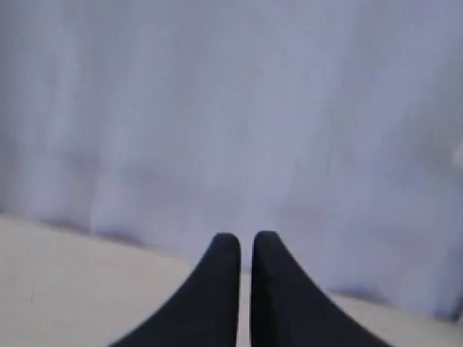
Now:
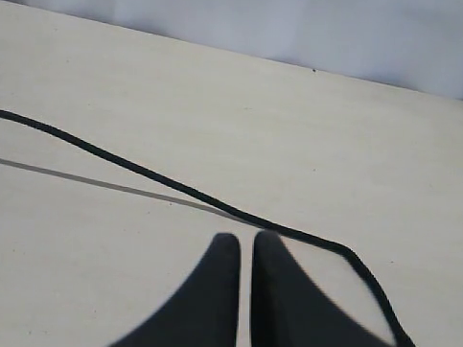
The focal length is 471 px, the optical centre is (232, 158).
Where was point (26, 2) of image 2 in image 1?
[1, 208]
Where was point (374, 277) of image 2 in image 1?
out of view
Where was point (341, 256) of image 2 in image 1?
out of view
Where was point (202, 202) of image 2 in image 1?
out of view
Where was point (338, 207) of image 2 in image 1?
out of view
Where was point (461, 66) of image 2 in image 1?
[431, 284]
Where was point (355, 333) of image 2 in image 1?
on the gripper
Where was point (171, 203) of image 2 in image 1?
out of view
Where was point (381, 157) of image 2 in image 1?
out of view
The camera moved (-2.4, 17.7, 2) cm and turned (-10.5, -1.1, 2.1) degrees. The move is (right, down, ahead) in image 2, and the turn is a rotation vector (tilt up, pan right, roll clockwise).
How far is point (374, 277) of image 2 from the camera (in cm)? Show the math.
Match in image 1: out of view, so can't triangulate
Depth ≈ 37.9 cm
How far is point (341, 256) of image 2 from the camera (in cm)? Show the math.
Match in image 1: out of view, so can't triangulate
Depth ≈ 39.5 cm
